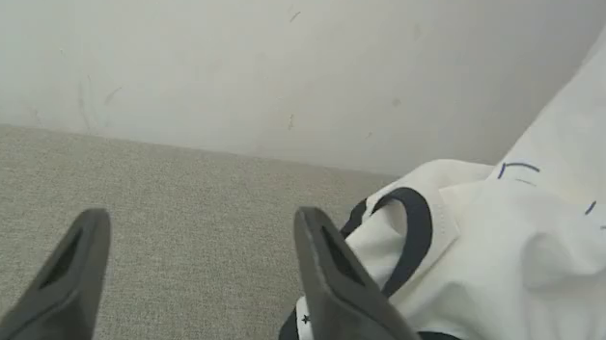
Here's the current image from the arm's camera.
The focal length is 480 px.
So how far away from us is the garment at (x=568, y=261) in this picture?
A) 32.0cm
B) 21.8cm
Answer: B
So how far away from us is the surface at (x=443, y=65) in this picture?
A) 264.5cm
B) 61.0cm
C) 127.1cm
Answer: B
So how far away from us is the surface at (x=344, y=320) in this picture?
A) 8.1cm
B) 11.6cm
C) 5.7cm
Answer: A
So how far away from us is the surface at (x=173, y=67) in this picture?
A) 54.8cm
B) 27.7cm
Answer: A
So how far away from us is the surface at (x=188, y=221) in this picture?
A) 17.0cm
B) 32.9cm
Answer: B
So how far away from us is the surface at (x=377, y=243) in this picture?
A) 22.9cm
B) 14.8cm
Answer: A
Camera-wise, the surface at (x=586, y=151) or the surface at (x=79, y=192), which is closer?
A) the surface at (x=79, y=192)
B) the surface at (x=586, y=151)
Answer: B
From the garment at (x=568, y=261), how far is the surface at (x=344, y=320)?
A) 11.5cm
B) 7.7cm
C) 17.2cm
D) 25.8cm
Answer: C
